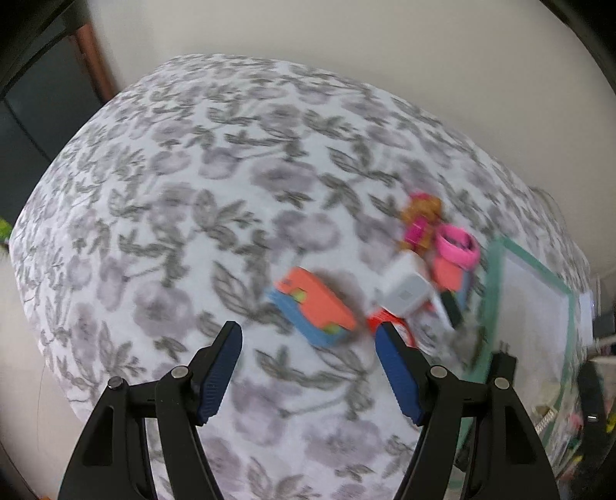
the orange-and-blue toy at (308, 304) real width - 4.1 cm
the floral bedspread at (225, 172) vs the orange-and-blue toy at (308, 304) nearer camera - The orange-and-blue toy
the orange-and-blue toy at (308, 304) size along longest axis - 6.8 cm
the orange-and-blue toy at (308, 304) → the floral bedspread at (225, 172) length - 18.1 cm
